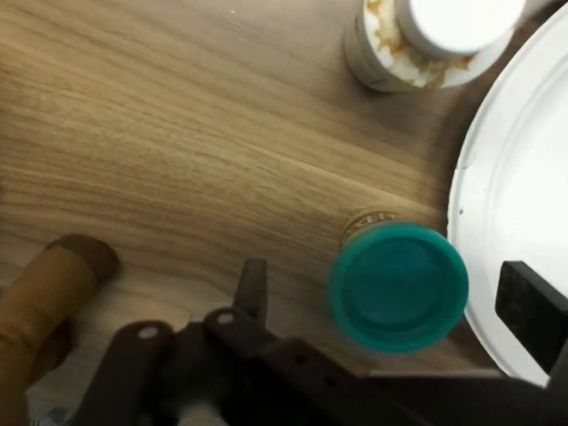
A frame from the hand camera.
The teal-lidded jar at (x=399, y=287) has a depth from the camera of 17.0 cm.
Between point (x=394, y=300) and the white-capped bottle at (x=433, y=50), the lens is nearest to the white-capped bottle at (x=433, y=50).
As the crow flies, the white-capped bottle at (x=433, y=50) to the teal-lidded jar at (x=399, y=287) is 9.6 cm.
